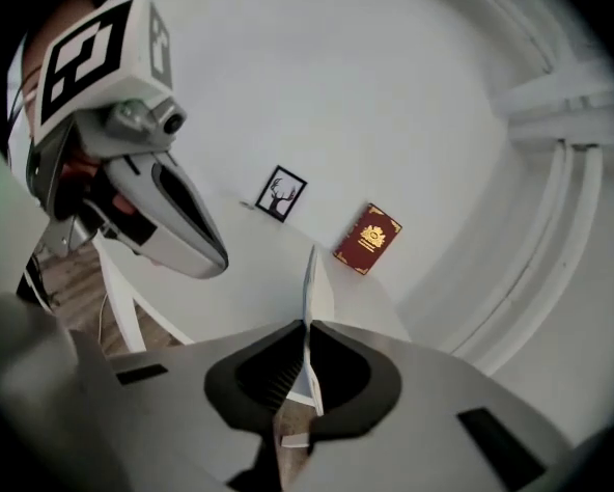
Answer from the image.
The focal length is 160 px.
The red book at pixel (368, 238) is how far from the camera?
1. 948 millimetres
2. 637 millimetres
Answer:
2. 637 millimetres
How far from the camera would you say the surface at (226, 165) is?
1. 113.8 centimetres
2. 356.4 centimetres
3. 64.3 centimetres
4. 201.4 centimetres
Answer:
3. 64.3 centimetres
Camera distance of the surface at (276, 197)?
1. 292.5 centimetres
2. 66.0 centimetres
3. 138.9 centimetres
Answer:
2. 66.0 centimetres
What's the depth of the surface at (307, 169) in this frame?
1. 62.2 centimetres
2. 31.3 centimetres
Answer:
1. 62.2 centimetres
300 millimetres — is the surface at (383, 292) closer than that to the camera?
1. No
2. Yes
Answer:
1. No
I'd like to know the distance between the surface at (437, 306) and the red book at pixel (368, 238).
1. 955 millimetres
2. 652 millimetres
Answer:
2. 652 millimetres
